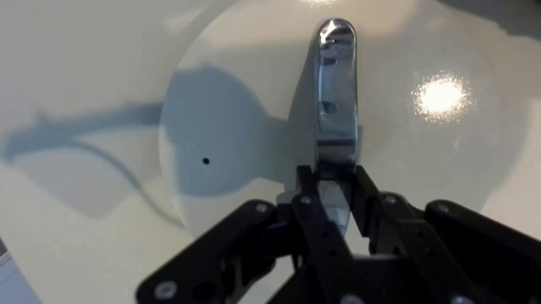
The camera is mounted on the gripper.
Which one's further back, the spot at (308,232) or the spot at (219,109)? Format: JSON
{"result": "spot at (219,109)"}

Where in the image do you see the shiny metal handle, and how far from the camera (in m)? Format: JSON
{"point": [337, 84], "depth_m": 0.16}

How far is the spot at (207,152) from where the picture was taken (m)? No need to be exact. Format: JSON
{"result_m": 0.21}

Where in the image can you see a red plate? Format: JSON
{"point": null}

